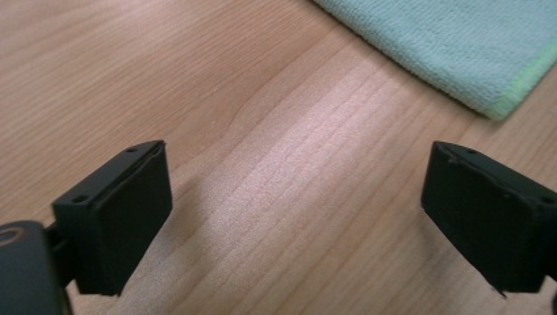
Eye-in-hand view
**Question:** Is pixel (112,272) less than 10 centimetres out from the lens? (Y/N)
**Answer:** Y

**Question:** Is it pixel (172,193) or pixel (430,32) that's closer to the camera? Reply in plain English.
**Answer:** The nearer one is pixel (172,193).

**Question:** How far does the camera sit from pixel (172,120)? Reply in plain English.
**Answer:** The depth is 12.1 centimetres.

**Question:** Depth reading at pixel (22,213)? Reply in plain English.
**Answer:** It's roughly 10.7 centimetres from the lens.

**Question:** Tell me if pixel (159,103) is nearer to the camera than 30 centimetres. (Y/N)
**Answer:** Y

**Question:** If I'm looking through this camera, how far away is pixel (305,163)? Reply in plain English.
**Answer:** It's 11.3 centimetres away.

